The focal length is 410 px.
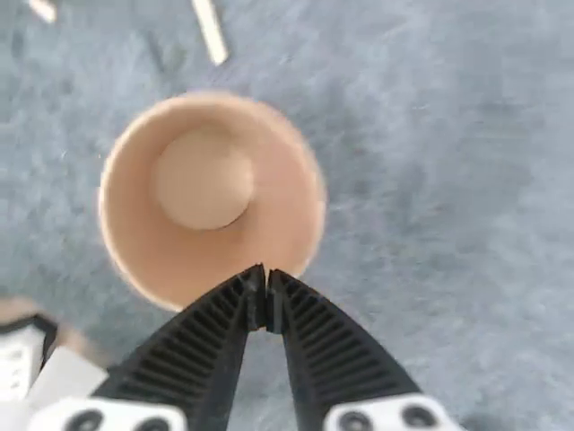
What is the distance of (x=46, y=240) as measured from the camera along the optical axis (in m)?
0.213

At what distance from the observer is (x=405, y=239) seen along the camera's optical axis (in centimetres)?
25.5

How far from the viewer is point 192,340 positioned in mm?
97

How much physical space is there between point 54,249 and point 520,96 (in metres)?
0.279

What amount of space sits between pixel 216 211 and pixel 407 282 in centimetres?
13.3

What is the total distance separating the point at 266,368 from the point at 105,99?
0.597ft

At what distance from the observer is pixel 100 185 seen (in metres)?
0.212

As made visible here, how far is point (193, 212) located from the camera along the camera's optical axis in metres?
0.217

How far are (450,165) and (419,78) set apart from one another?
56 millimetres

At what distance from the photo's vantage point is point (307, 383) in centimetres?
8.7

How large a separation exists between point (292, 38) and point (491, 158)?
14.2 centimetres

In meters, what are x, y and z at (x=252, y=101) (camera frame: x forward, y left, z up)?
(0.214, 0.016, 0.058)

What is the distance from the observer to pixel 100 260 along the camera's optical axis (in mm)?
221

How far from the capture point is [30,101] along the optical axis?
0.195 meters

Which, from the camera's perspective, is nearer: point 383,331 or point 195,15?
point 195,15

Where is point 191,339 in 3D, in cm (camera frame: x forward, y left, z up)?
(9.8, 2.2, -3.1)

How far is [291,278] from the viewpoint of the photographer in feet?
0.418

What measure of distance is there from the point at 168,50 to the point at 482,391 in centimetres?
31.1

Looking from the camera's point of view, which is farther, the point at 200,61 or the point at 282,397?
the point at 282,397

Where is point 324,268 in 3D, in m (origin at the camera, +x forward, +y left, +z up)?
(0.249, -0.025, -0.035)
